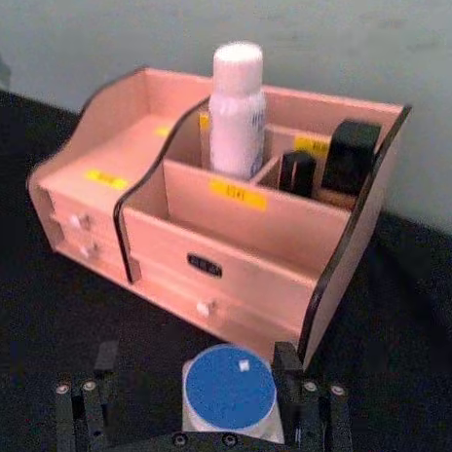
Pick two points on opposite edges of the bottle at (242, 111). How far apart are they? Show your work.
True size ≈ 4.1 cm
Edges: (209, 111), (264, 111)
Size in the image = 264 − 209 = 55 px
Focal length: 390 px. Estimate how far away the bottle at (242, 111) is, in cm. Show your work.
Distance = focal length × true size / size in the image = 390 × 4.1 / 55 = 29.1 cm
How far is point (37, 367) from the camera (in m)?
0.307
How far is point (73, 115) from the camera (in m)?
0.704
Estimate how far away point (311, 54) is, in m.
0.389
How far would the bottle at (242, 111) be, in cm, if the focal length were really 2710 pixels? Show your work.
Distance = focal length × true size / size in the image = 2710 × 4.1 / 55 = 202.0 cm
